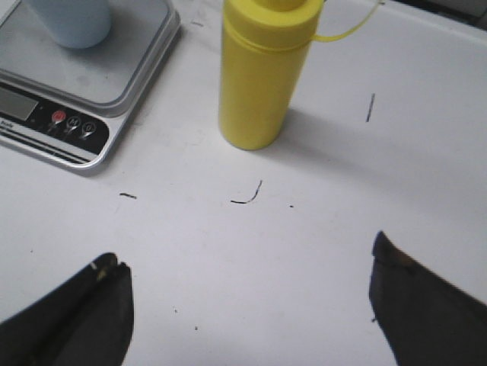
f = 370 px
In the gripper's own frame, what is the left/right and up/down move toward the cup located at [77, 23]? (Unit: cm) The gripper should go 14.0 cm left and 7.8 cm up.
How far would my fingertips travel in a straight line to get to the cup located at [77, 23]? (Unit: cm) 28.5 cm in a straight line.
